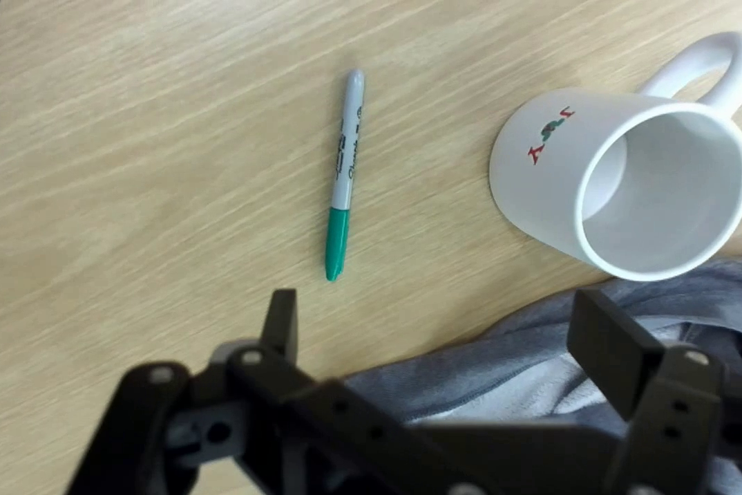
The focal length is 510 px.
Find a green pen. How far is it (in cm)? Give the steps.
Pixel: (343, 173)
Endpoints: (331, 281), (356, 70)
Span in the image = √((356 - 331)² + (281 - 70)²) = 212 px
Real span ≈ 13.5 cm
Distance from the camera = focal length × real span / span in the image = 510 × 13.5 / 212 = 32.5 cm
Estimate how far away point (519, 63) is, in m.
0.320
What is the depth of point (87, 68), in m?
0.296
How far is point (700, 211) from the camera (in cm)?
27.5
